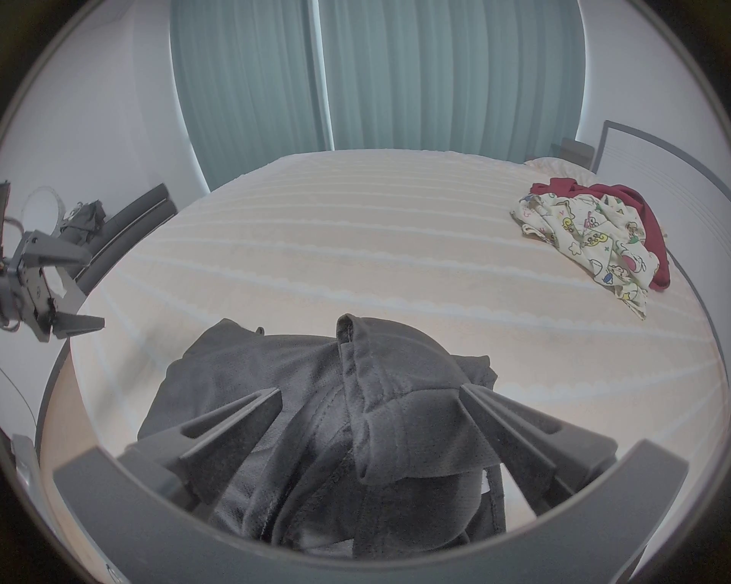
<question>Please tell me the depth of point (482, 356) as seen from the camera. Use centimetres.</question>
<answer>15.6 centimeters</answer>
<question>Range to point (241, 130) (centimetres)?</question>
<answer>121.7 centimeters</answer>
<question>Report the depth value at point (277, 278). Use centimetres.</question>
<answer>24.3 centimeters</answer>
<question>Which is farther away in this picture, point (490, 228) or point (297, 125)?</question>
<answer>Point (297, 125)</answer>
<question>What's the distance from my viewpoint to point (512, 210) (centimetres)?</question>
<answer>34.4 centimeters</answer>
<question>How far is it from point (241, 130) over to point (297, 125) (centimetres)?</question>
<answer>57.4 centimeters</answer>
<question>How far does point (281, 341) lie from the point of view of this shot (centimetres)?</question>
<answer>14.3 centimeters</answer>
